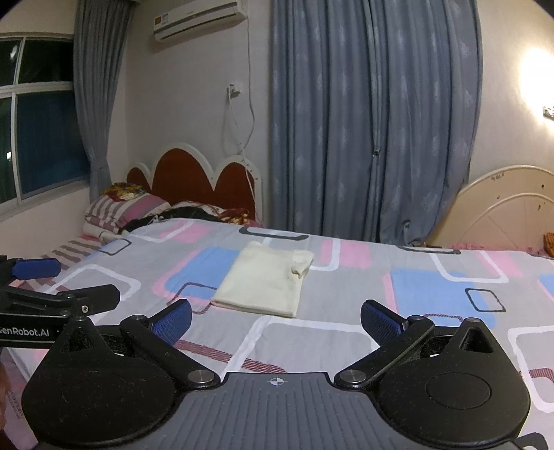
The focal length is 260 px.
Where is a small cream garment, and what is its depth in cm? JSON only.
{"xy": [264, 278], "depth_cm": 57.8}
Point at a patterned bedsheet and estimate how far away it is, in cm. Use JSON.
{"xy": [172, 260], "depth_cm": 68.7}
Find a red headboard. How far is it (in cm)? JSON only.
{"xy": [181, 175], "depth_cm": 188.5}
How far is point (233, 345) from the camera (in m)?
0.411
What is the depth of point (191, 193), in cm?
190.2
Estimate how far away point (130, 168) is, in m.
2.066
